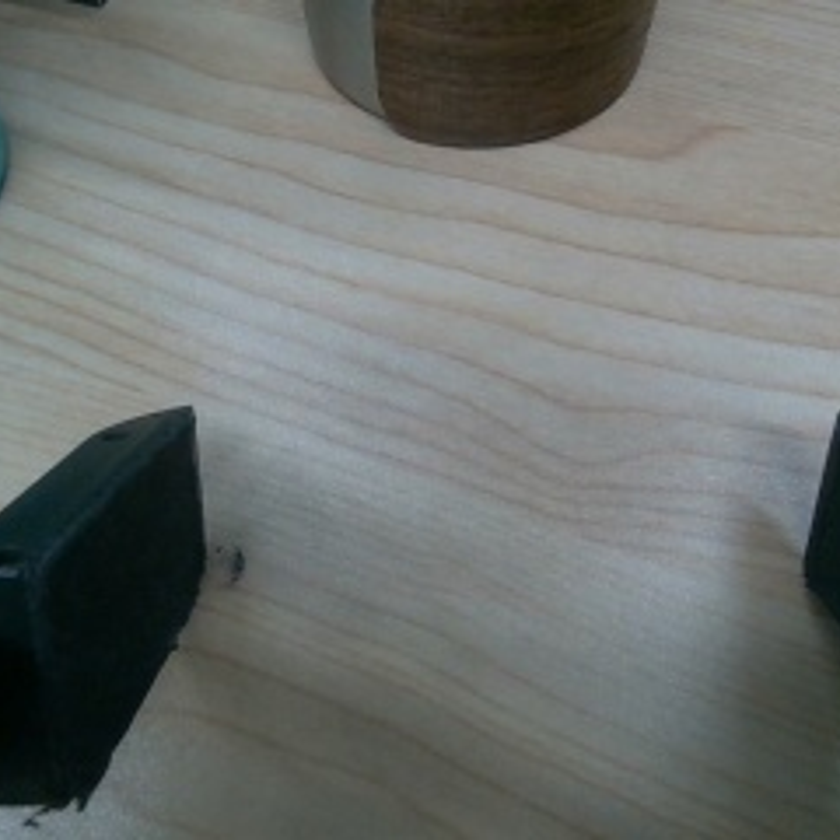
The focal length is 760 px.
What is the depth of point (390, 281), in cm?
12.5
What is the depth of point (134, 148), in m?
0.140
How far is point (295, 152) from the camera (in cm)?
13.9
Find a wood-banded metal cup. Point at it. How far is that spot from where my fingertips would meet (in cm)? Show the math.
Where the fingertips would meet: at (489, 464), depth: about 11.2 cm
Wood-banded metal cup: at (477, 71), depth: about 12.4 cm
Forward = object depth - fingertip depth = 12.4 - 11.2 = 1.2 cm
Right of the fingertips: about -0.1 cm
Down from the fingertips: about -6.3 cm
Distance = sqrt(forward^2 + right^2 + down^2) = sqrt(1.2^2 + (-0.1)^2 + (-6.3)^2) = 6.4 cm
